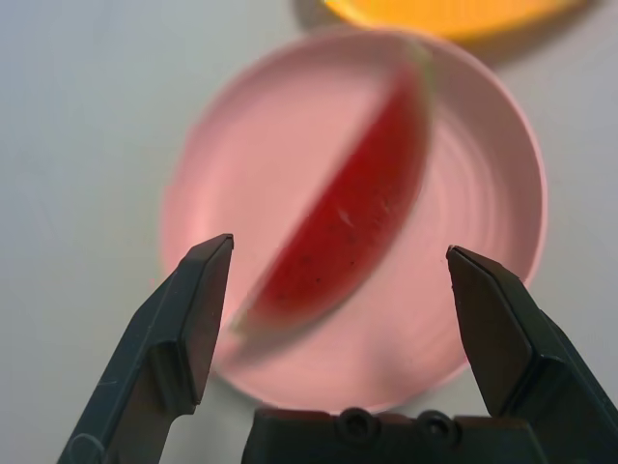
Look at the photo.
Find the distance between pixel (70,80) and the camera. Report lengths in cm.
about 34 cm
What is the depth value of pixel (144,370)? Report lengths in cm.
about 7 cm
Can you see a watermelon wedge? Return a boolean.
true
